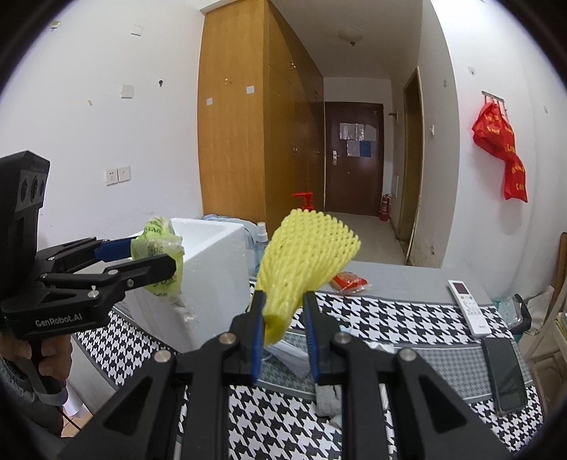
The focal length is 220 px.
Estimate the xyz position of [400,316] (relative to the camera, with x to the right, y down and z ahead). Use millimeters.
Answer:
(217, 141, 346)

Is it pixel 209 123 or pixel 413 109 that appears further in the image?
pixel 413 109

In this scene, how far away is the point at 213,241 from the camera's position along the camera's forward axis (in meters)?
0.282

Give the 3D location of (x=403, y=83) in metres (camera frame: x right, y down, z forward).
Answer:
(1.550, -2.043, 1.941)

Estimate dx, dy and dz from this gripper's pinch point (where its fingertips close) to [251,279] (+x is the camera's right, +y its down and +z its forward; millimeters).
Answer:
(-76, 53, 363)

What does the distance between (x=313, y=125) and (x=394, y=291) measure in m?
2.793

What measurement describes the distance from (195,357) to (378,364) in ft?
0.227

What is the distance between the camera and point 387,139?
3.107 metres

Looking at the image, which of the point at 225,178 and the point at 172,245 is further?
the point at 225,178

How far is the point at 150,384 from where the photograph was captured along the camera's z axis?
5.3cm

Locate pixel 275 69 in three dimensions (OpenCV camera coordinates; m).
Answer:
(-0.065, -1.361, 1.328)

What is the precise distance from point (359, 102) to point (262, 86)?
8.767 feet

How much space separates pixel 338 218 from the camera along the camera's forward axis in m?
3.514

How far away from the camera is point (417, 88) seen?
58.93 inches

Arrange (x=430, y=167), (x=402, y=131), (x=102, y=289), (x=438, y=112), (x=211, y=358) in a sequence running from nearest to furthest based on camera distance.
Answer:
(x=211, y=358) → (x=102, y=289) → (x=438, y=112) → (x=430, y=167) → (x=402, y=131)

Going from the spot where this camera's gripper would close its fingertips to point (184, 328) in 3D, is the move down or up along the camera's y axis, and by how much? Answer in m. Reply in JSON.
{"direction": "down", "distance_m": 0.075}

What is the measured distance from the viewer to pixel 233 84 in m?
1.256

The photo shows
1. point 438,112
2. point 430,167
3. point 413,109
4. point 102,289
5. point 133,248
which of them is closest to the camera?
point 102,289

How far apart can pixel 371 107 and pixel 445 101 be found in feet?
8.227

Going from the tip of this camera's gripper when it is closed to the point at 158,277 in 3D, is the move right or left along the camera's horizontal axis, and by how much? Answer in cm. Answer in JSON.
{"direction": "left", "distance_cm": 8.9}

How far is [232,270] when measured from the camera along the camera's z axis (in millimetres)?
331

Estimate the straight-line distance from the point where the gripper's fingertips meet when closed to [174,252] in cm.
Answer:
8.7

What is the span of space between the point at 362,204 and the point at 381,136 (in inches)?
50.76

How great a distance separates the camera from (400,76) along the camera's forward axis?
1.976 metres

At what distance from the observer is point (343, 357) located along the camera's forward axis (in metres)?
0.071

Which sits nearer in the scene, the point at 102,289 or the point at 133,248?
the point at 102,289

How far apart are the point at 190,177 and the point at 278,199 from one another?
28.69 inches
